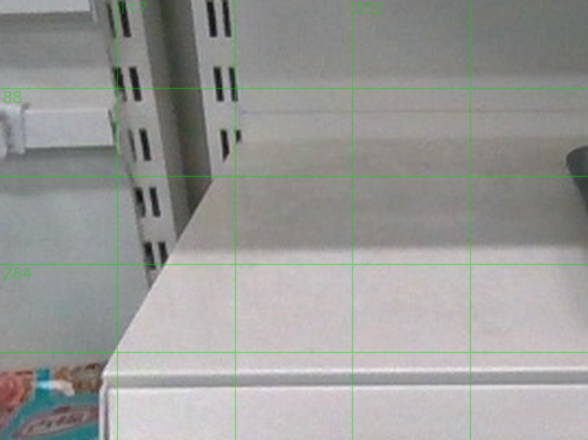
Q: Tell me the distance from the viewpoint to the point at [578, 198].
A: approximately 57.0 centimeters
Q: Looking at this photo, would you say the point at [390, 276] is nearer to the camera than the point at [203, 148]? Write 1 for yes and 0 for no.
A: 1
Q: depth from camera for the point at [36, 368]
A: approximately 83.2 centimeters
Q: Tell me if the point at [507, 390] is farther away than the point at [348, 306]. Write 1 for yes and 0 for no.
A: 0
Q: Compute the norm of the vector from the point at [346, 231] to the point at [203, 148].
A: approximately 24.1 centimeters
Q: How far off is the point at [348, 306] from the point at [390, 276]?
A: approximately 4.1 centimeters
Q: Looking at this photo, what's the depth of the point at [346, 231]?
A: approximately 55.5 centimeters
